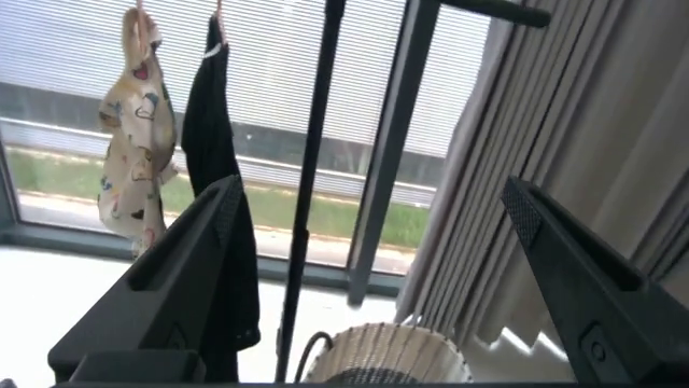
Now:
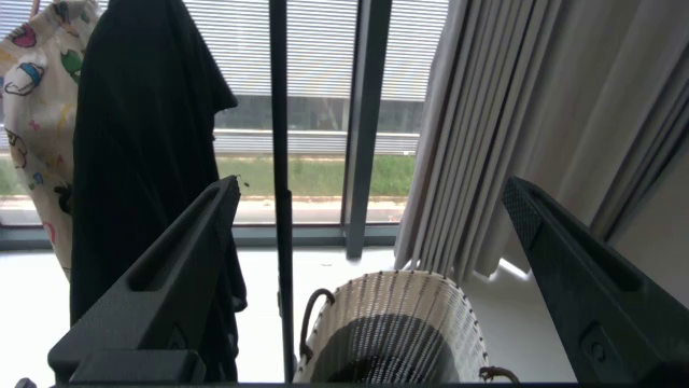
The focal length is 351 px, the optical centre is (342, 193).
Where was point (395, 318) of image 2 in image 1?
[390, 374]
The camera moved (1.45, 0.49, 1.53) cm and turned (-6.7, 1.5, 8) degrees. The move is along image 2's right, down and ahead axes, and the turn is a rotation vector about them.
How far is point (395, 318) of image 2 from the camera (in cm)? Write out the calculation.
In image 1: (390, 374)
Lens distortion: small
Corrected for the turn = (390, 374) rotated by (6.7, -1.5, -8) degrees = (399, 317)
Parallax in x = 399 - 395 = 4 px, too small to triangulate
Depth ≈ 89.0 cm
